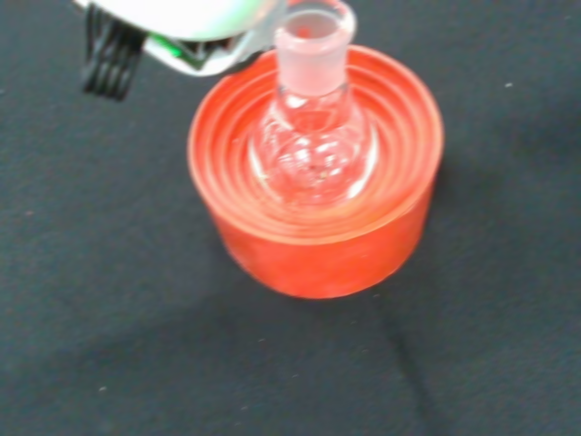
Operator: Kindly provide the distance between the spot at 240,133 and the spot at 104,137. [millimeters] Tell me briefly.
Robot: Close to 91 millimeters.
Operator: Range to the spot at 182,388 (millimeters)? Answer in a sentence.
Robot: I'd say 214 millimeters.
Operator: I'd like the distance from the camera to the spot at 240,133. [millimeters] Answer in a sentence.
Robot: The camera is 227 millimeters from the spot at 240,133.
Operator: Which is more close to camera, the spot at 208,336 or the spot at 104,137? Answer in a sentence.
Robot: The spot at 208,336 sits closer.
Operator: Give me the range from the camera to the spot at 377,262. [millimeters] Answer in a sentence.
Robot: The camera is 210 millimeters from the spot at 377,262.
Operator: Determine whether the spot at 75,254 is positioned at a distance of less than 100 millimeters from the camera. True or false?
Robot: false
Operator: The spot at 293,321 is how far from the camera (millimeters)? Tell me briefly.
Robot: Looks like 223 millimeters.
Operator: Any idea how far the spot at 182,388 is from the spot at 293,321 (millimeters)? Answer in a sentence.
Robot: My estimate is 50 millimeters.
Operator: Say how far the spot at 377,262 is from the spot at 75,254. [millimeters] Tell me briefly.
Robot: 134 millimeters
